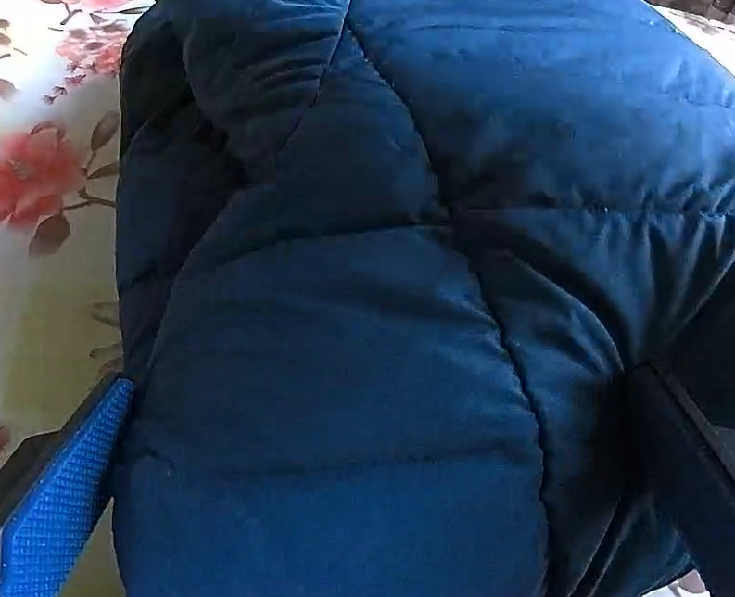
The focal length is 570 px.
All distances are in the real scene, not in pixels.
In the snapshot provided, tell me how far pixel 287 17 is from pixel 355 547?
13.3 centimetres

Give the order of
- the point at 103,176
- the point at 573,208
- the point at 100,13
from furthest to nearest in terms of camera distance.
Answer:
1. the point at 100,13
2. the point at 103,176
3. the point at 573,208

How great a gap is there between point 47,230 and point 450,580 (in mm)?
211

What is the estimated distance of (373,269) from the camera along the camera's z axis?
0.353ft

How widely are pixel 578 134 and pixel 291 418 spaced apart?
8.6 centimetres

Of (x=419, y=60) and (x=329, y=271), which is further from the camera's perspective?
(x=419, y=60)

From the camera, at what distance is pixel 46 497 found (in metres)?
0.077

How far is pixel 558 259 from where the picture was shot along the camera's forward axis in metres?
0.109

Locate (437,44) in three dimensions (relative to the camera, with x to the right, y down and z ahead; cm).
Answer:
(1.8, -6.5, 13.6)

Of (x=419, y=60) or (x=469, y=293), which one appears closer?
(x=469, y=293)

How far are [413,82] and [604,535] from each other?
0.108 metres

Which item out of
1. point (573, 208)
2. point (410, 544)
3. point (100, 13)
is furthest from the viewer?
point (100, 13)

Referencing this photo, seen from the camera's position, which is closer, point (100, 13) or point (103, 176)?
point (103, 176)

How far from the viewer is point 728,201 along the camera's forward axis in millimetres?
115

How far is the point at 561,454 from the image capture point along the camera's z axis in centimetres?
10.0

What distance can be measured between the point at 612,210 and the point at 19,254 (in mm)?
219

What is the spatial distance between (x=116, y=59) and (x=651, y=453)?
1.132 feet

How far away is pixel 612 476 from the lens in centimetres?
10.3

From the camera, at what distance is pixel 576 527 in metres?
0.099

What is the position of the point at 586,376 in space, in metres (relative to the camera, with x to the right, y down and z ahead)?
(0.042, 0.016, 0.105)

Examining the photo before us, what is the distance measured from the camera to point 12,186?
22.9 cm

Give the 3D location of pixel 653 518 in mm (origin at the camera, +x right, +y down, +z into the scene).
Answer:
(58, 48, 102)

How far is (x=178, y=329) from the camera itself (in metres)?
0.113
